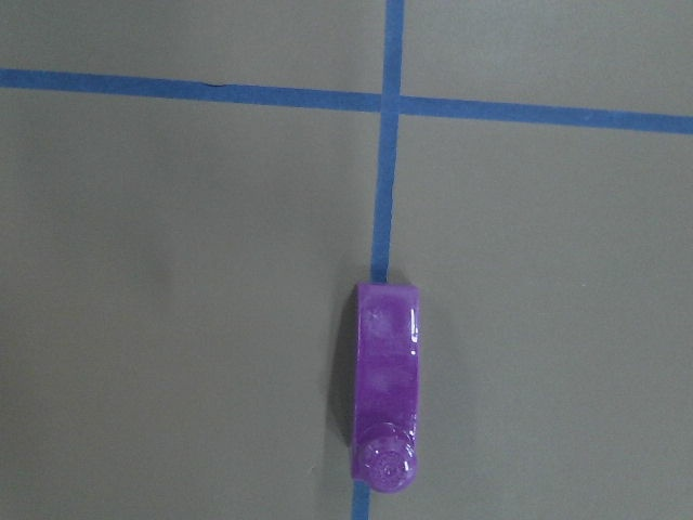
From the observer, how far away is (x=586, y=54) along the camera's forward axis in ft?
0.914

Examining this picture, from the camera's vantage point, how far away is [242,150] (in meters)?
0.276

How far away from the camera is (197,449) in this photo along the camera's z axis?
0.281 m

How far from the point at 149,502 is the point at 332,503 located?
10.3 cm

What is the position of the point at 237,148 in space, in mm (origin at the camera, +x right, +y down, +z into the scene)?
(-60, -62, 276)

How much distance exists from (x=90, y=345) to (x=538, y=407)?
25.3cm

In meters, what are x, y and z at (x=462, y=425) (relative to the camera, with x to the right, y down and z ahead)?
(0.065, 0.092, 0.285)

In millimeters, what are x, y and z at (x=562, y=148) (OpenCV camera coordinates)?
(120, -64, 281)

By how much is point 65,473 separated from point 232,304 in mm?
133

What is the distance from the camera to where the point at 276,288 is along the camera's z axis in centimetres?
27.9

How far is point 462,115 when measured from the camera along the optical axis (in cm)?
27.8

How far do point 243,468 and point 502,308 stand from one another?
6.74 inches

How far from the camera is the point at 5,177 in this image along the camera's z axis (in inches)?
10.76

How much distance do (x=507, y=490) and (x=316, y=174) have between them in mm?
208

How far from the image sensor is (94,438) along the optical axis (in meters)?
0.280

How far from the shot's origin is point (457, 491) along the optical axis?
0.286 metres

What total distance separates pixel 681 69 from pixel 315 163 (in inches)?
8.33

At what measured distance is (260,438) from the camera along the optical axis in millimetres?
282
